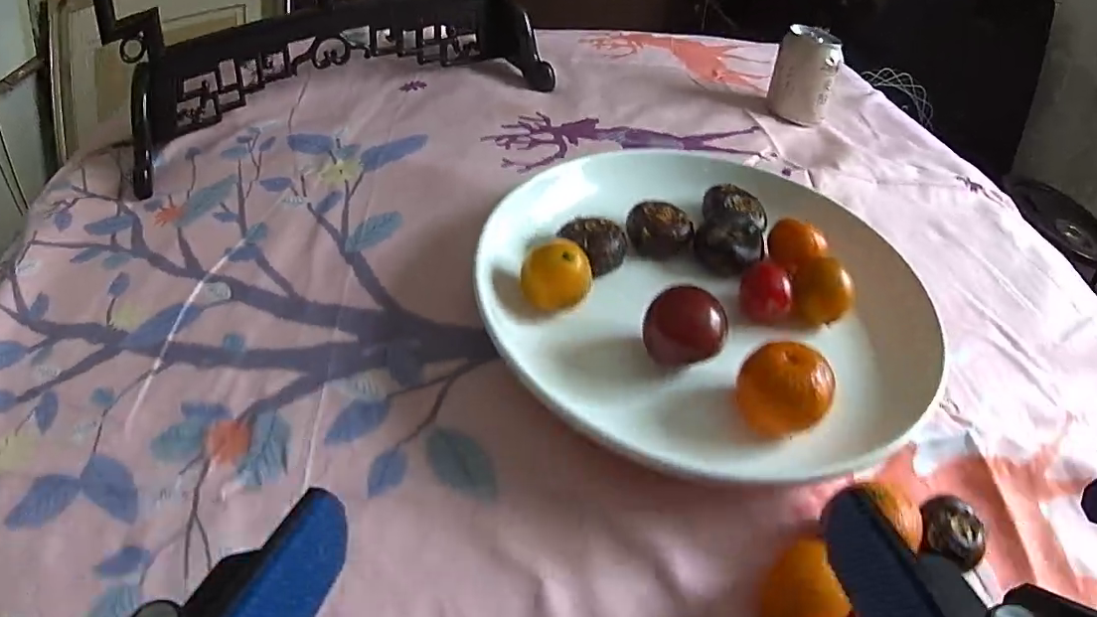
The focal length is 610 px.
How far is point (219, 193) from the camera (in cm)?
38.6
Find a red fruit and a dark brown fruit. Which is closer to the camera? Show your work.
Red fruit: pixel (768, 287), depth ≈ 30.8 cm
Dark brown fruit: pixel (658, 229), depth ≈ 34.6 cm
Compare the depths: 30.8 < 34.6
Closer: red fruit
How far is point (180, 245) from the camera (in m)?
0.342
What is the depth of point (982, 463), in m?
0.260
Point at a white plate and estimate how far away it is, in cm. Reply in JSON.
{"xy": [585, 364], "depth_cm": 28.8}
